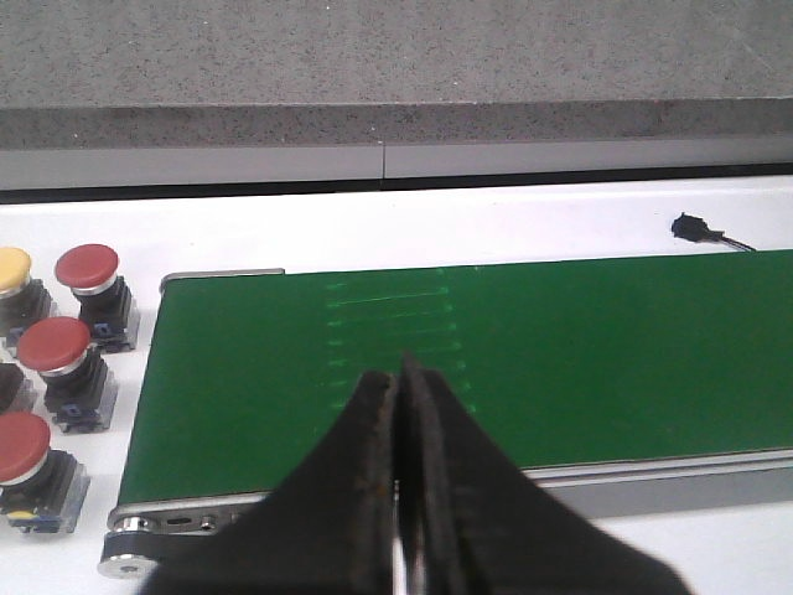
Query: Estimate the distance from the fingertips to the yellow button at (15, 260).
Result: About 37.4 cm
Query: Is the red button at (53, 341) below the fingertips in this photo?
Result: No
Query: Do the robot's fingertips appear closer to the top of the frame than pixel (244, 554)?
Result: Yes
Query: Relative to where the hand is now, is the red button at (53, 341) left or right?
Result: Left
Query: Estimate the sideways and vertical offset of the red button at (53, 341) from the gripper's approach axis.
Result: Left: 19.4 cm, down: 9.0 cm
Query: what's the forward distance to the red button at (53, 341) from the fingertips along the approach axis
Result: About 22.4 cm
